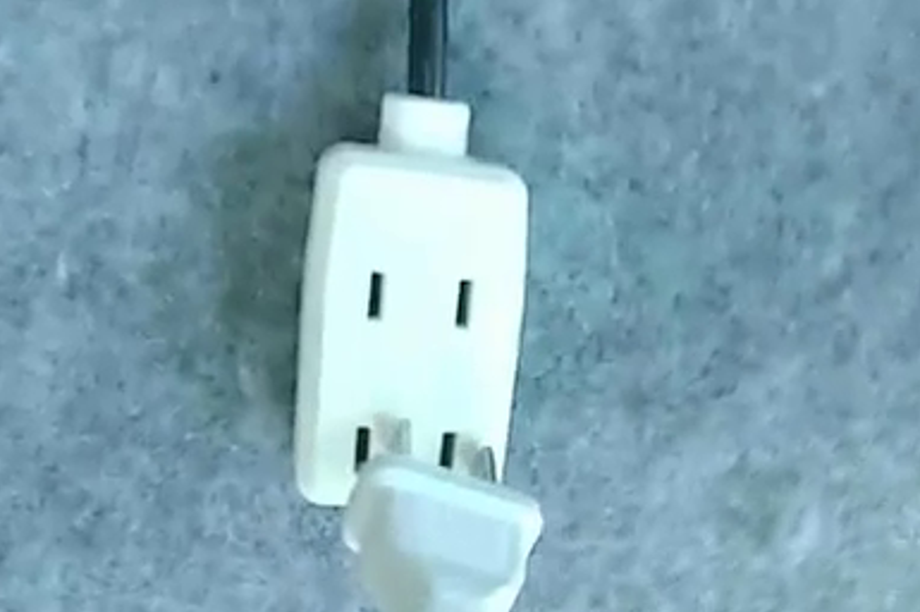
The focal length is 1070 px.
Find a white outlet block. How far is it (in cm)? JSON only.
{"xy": [412, 350], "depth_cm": 17.4}
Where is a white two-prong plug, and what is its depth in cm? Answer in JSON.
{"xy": [438, 555], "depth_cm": 12.8}
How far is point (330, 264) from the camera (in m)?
0.17
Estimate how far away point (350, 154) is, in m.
0.16
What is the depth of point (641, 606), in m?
0.21
